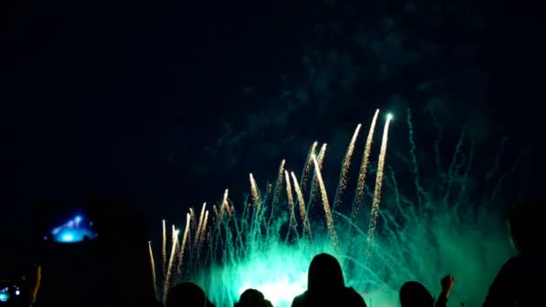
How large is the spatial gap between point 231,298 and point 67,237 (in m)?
63.9

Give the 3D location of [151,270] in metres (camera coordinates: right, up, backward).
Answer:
(-1.34, -1.29, -4.22)

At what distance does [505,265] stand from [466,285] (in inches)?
2589

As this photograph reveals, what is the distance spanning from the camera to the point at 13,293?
15.8ft

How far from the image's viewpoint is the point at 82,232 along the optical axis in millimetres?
5832

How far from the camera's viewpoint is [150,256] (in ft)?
13.9

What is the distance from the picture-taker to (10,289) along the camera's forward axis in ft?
18.5

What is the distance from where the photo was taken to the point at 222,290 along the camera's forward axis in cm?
6969

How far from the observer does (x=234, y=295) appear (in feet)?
206

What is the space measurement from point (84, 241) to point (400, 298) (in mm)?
4193

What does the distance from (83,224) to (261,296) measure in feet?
9.32

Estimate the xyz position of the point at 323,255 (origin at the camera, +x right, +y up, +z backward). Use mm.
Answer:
(423, -850, -3199)

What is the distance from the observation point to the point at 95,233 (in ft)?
13.4

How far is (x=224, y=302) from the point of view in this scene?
68.8m

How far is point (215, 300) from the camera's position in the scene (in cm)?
7012

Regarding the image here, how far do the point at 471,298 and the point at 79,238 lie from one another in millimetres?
66497

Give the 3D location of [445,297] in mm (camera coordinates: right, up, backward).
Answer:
(1707, -1423, -3787)
